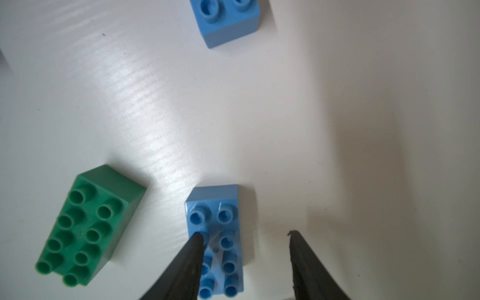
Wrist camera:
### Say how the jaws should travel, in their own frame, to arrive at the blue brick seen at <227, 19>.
In the end effector's own frame, reaching the blue brick seen at <227, 19> takes a move of 0.3 inches left, 4.1 inches up and 1.5 inches forward.

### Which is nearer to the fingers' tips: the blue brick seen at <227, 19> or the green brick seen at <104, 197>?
It's the green brick.

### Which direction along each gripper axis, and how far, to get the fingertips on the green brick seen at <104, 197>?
You'd move 3.1 inches left, 0.9 inches up and 0.4 inches forward.

